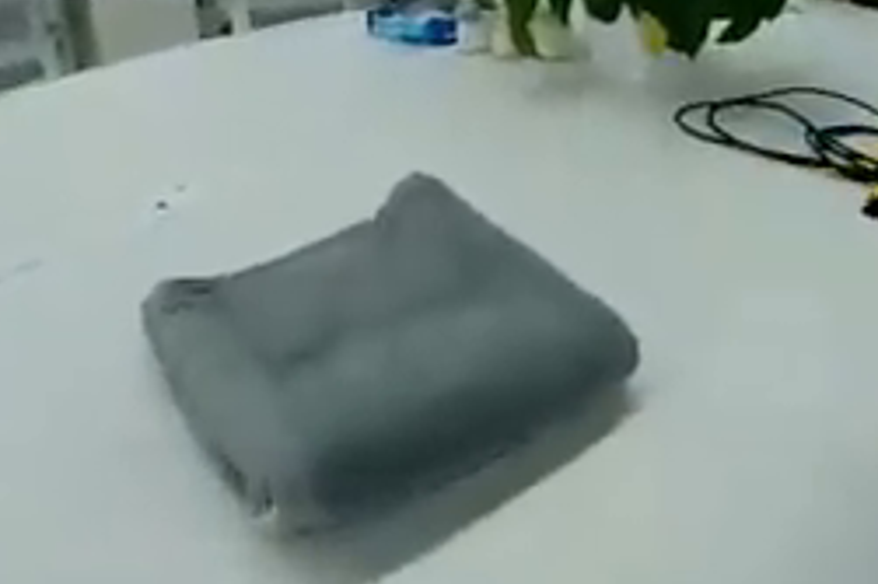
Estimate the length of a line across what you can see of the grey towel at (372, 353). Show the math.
Real size ≈ 18.6 cm
Opposite edges: (190, 433), (558, 272)
Size in the image = √((558 − 190)² + (433 − 272)²) = 402 px
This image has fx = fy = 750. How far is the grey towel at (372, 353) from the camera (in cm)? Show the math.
Distance from the camera = focal length × real size ÷ size in the image = 750 × 18.6 ÷ 402 = 34.7 cm
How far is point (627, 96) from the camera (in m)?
0.754
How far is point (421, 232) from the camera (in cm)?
38.9
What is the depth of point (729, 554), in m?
0.256
